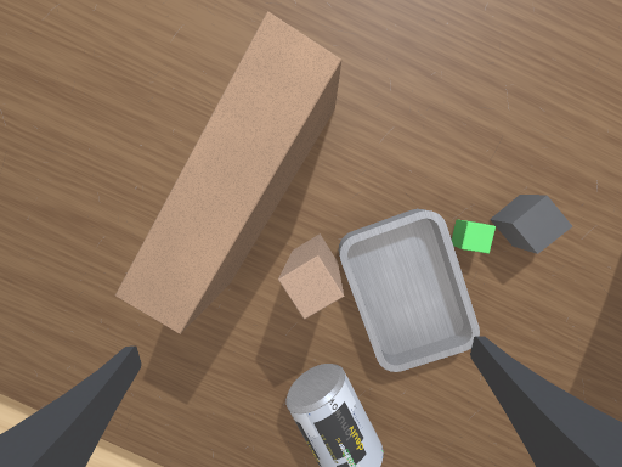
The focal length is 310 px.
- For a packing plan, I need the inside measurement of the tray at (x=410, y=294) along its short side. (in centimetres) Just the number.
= 10.1
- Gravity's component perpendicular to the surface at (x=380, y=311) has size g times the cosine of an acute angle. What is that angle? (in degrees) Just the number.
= 0
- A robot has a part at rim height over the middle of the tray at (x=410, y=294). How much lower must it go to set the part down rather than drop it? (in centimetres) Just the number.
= 2.2
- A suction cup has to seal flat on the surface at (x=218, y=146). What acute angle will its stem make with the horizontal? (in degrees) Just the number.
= 90
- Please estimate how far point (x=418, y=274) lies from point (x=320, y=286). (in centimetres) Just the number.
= 15.9
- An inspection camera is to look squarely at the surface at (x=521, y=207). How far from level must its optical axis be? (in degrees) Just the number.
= 1
